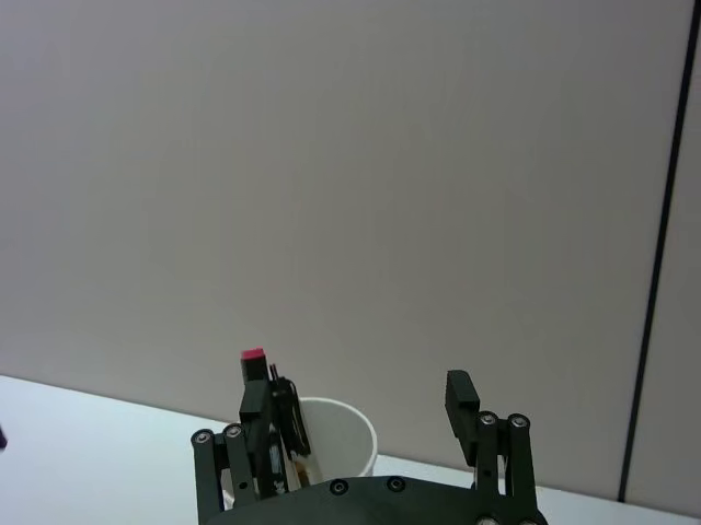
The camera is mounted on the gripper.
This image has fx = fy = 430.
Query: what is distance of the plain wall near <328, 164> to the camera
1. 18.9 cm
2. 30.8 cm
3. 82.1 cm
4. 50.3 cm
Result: 2. 30.8 cm
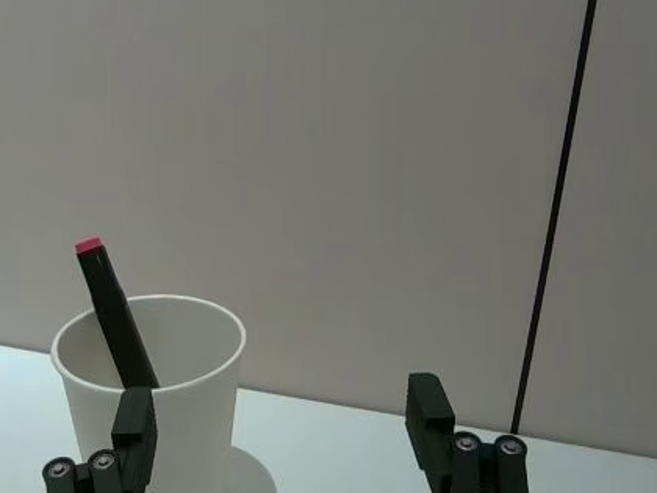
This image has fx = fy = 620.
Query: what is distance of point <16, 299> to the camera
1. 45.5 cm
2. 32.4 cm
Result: 1. 45.5 cm
